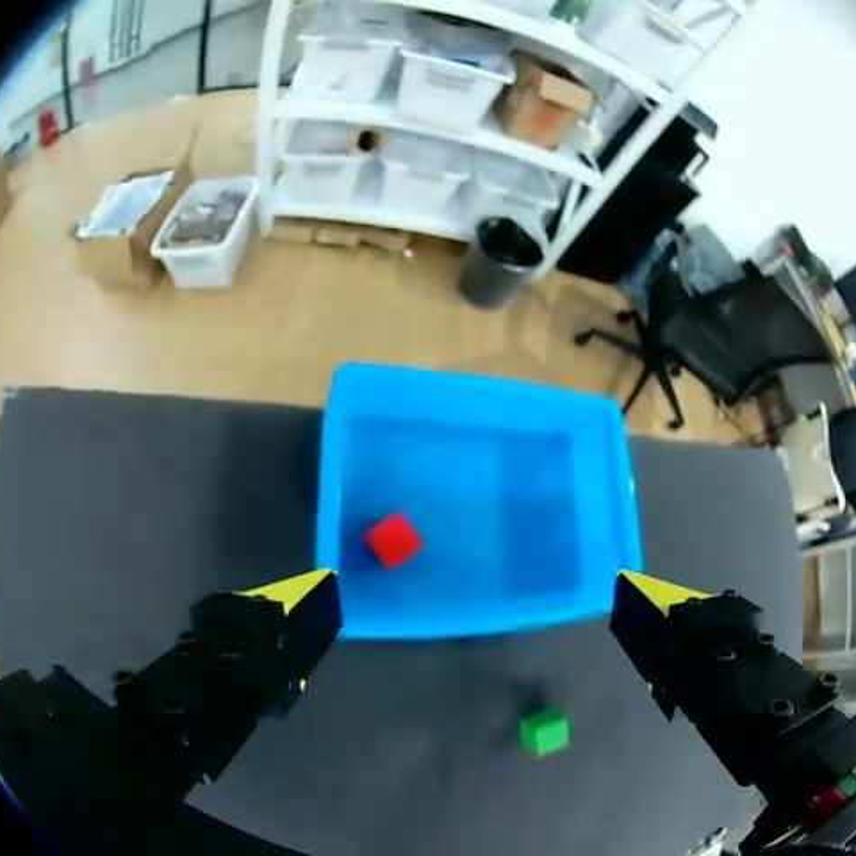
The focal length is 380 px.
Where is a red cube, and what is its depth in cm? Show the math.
Location: (395, 543)
Endpoints: (381, 520), (406, 559)
Apparent size = √((406 - 381)² + (559 - 520)²) = 46 px
Physical size ≈ 3.1 cm
Depth = focal length · physical size / apparent size = 380 · 3.1 / 46 = 25.6 cm
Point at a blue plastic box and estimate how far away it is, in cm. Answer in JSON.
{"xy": [505, 471], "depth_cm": 32.3}
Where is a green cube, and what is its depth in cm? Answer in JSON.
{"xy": [544, 732], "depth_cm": 23.0}
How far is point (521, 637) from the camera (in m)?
0.28
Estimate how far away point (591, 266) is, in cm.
154.7
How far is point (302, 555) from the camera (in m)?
0.24
